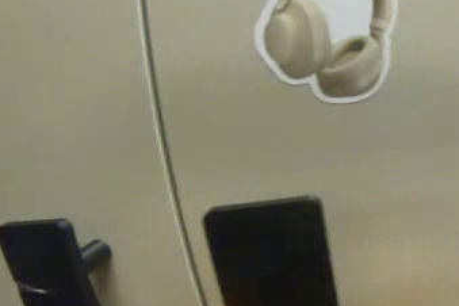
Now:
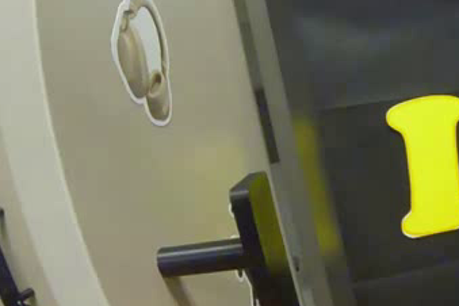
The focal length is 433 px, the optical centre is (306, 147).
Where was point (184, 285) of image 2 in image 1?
moved
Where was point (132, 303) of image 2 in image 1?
moved
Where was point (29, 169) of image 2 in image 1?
moved
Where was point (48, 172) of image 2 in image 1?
moved
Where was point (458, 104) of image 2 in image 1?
out of view
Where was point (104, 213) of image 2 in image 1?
moved
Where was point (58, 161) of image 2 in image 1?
moved
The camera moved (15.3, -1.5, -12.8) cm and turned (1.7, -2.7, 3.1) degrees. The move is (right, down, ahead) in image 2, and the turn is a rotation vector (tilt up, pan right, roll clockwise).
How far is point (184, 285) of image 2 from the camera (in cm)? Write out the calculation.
Same point in image 1: it moved, so can't triangulate
Estimated depth ≈ 11.5 cm
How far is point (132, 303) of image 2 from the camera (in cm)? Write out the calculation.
Same point in image 1: it moved, so can't triangulate
Estimated depth ≈ 8.8 cm
